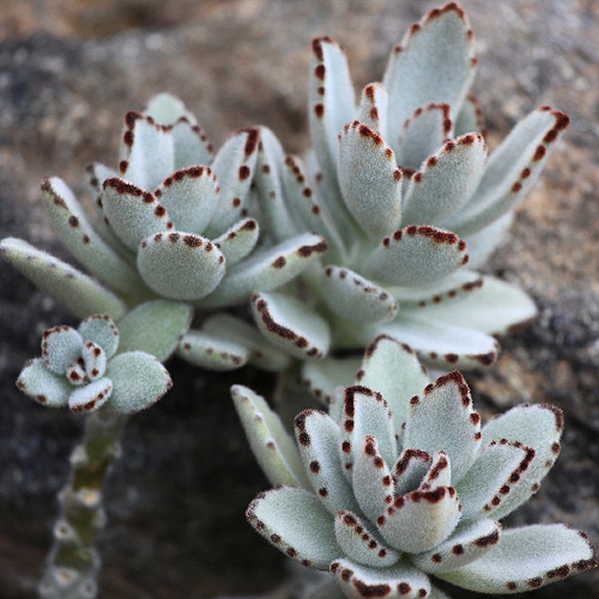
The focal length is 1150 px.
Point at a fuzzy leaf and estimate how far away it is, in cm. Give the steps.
Location: (328, 100)
Endpoints: (329, 38), (332, 182)
Span in the image = √((332 - 329)² + (182 - 38)²) = 144 px
Physical span ≈ 4.2 cm
Depth = focal length · physical span / span in the image = 1150 · 4.2 / 144 = 33.5 cm
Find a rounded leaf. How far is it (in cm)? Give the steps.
Location: (136, 381)
Endpoints: (110, 401), (160, 363)
Span in the image = √((160 - 110)² + (401 - 363)²) = 63 px
Physical span ≈ 1.6 cm
Depth = focal length · physical span / span in the image = 1150 · 1.6 / 63 = 29.2 cm
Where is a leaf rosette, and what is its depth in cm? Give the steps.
Location: (93, 370)
Endpoints: (27, 363), (171, 381)
Span in the image = √((171 - 27)² + (381 - 363)²) = 145 px
Physical span ≈ 3.8 cm
Depth = focal length · physical span / span in the image = 1150 · 3.8 / 145 = 30.1 cm
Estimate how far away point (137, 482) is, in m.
0.410
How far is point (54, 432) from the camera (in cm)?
40.8
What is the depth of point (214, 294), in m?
0.332
